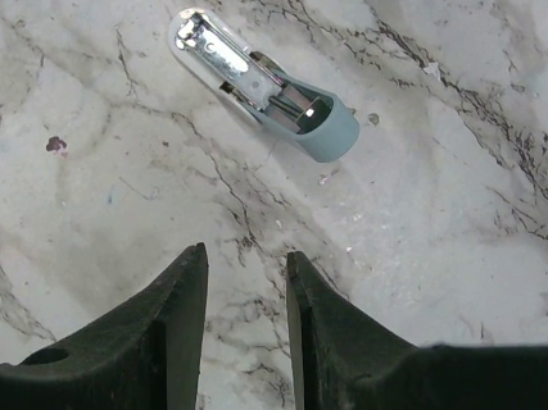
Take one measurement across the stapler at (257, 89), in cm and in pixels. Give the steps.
Physical size ≈ 2.6 cm
Opposite edges: (244, 110), (276, 63)
Size in the image = √((276 − 244)² + (110 − 63)²) = 57 px
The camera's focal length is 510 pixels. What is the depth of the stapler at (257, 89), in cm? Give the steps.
Depth = focal length × physical size ÷ size in the image = 510 × 2.6 ÷ 57 = 23.3 cm
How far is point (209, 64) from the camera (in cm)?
24.3
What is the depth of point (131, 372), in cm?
7.2
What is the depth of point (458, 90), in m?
0.247
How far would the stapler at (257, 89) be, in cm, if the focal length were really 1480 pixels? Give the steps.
Depth = focal length × physical size ÷ size in the image = 1480 × 2.6 ÷ 57 = 67.5 cm
